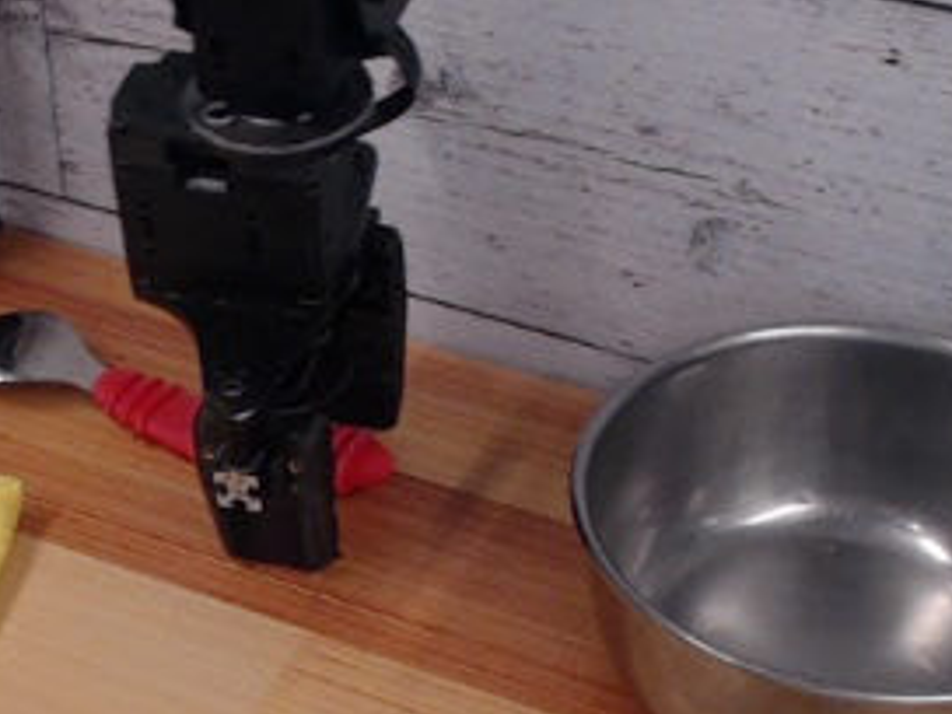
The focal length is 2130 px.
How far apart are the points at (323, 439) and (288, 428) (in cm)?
0.9
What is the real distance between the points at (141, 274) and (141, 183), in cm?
2.5
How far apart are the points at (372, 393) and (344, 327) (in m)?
0.019
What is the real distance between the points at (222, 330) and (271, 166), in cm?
4.3
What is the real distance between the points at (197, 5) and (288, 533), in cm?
12.6
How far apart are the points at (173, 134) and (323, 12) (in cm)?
4.4
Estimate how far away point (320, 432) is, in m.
0.466
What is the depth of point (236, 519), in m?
0.496
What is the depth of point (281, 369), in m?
0.455
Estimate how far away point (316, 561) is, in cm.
49.4
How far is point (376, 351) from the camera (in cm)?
52.5
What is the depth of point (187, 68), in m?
0.459
